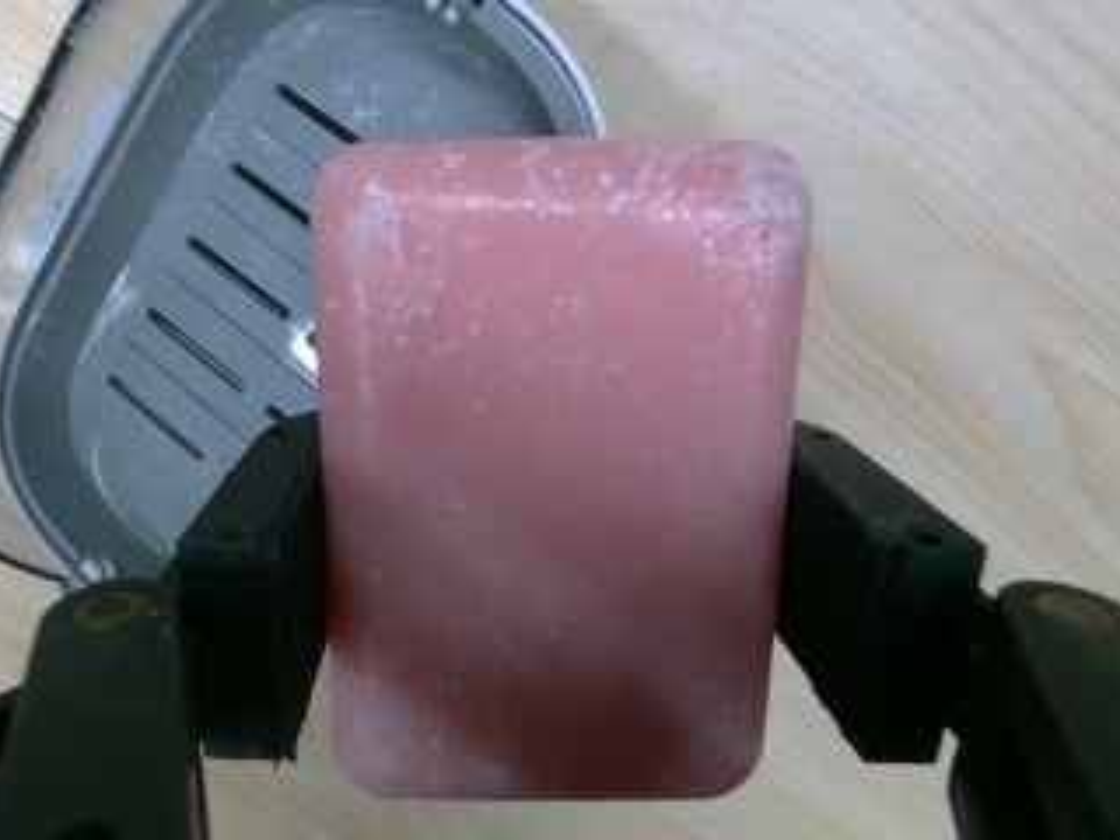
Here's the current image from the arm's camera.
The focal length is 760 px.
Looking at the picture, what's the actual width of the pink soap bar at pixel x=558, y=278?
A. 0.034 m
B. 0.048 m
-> B. 0.048 m
